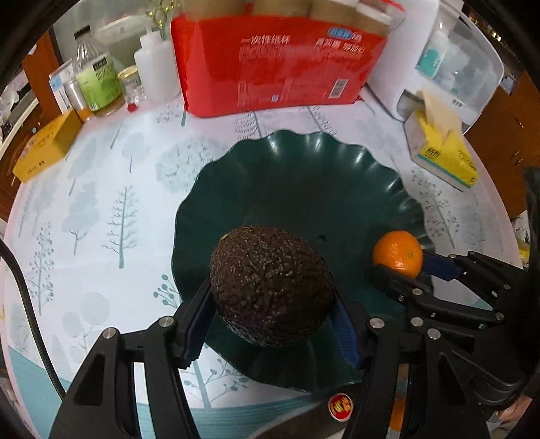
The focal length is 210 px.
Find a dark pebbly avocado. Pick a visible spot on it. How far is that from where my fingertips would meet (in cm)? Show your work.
Where the fingertips would meet: pixel (268, 283), depth ≈ 13.1 cm
Dark pebbly avocado: pixel (271, 285), depth ≈ 7.9 cm
Forward = object depth − fingertip depth = 7.9 − 13.1 = -5.2 cm
Right of the fingertips ≈ 0.1 cm
Down from the fingertips ≈ -1.2 cm
Distance = √(forward² + right² + down²) = √((-5.2)² + 0.1² + (-1.2)²) = 5.3 cm
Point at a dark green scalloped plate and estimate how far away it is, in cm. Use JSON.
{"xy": [303, 176], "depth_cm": 20.3}
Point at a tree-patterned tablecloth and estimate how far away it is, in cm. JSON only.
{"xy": [101, 209], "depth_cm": 18.0}
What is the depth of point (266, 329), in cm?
7.9
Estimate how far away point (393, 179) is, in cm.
19.4
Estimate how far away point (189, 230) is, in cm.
15.5
